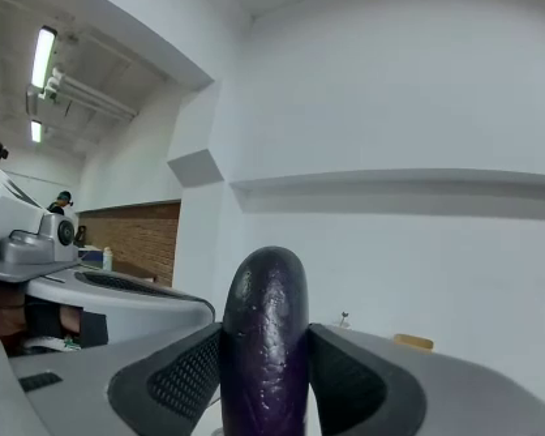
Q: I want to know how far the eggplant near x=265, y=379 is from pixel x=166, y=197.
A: Looks like 180 cm.
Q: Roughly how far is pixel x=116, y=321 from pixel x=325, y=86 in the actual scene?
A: roughly 124 cm
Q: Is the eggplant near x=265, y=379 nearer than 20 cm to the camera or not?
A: yes
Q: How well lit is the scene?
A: Brightly lit
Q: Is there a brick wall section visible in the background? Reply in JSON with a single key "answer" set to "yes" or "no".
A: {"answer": "yes"}
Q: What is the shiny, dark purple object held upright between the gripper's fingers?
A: An eggplant
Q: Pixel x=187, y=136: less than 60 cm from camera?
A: no
